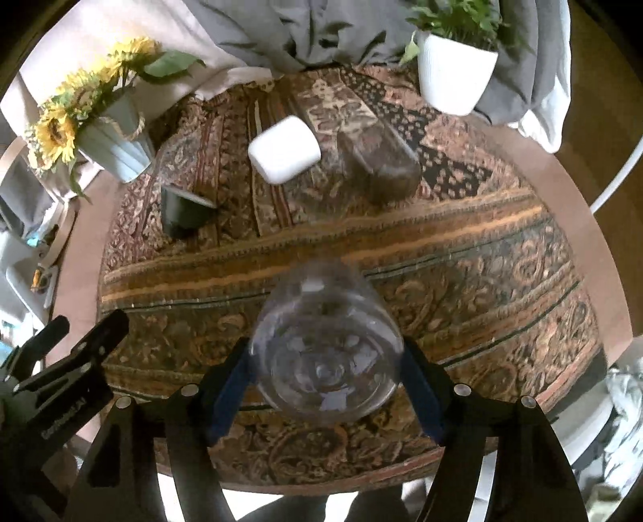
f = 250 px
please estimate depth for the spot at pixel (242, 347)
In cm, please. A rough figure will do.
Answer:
Estimated at 10 cm.
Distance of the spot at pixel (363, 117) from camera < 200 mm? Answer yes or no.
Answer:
No
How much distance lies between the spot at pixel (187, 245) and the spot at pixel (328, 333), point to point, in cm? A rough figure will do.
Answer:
It's about 24 cm.
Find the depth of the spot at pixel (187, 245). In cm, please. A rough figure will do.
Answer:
Depth: 26 cm.
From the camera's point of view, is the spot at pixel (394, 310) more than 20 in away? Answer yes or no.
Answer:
No
